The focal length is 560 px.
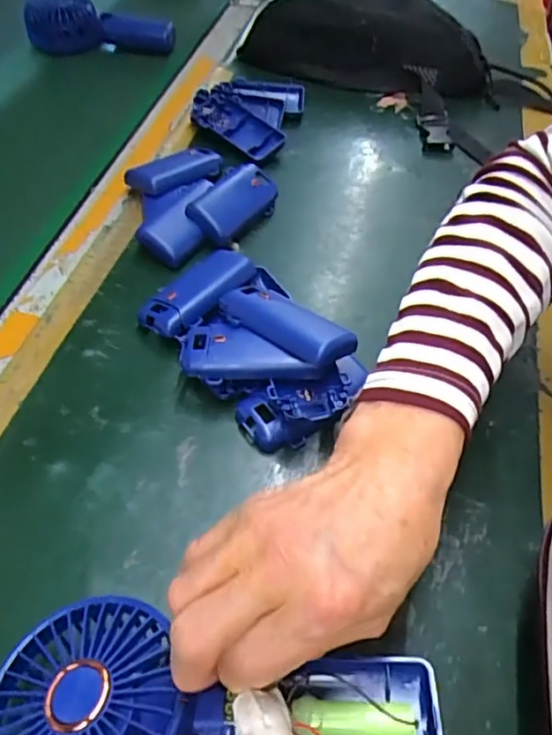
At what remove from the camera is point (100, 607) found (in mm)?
252

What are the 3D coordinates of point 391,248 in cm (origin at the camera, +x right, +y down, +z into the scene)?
(10.1, -10.4, 49.9)

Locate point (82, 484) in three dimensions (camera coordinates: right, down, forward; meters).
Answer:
(-0.116, 0.070, 0.331)

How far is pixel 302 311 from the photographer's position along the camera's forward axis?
0.377m

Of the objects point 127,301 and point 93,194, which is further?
point 93,194

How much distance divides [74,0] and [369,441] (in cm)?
77.3

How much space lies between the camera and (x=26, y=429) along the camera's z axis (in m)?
0.354

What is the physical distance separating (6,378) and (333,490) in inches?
9.98

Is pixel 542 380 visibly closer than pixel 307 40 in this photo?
Yes

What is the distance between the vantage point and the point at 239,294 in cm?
38.5

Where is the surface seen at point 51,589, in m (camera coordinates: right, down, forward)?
(-0.119, 0.118, 0.291)

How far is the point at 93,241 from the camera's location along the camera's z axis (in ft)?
1.538

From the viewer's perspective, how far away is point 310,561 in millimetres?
196

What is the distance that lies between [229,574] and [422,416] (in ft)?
0.340

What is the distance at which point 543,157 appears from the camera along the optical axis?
0.299 meters

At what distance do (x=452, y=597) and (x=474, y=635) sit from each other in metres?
0.021

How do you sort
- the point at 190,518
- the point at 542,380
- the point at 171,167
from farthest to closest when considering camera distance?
the point at 171,167 → the point at 542,380 → the point at 190,518

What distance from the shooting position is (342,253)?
1.598ft

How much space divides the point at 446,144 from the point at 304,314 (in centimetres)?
34.8

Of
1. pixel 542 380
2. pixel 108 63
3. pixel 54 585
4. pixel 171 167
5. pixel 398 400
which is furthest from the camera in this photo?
pixel 108 63

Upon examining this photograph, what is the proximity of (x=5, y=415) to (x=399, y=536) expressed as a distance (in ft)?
0.880

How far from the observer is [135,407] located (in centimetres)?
37.1

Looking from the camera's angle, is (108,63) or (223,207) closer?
(223,207)
